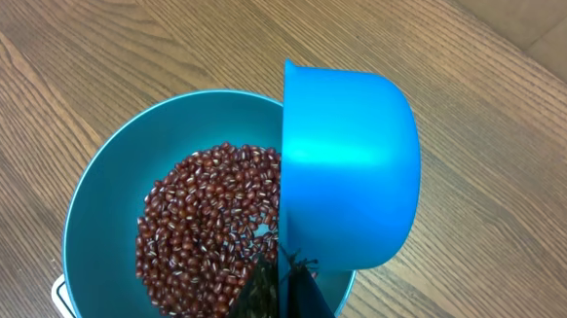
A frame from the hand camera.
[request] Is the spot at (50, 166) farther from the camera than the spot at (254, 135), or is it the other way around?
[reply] The spot at (50, 166).
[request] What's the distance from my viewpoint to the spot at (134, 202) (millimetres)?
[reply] 229 millimetres.
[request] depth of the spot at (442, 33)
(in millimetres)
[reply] 334 millimetres.
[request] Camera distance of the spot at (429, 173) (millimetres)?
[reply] 292 millimetres.
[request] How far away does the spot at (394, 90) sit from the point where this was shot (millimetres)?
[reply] 111 millimetres.
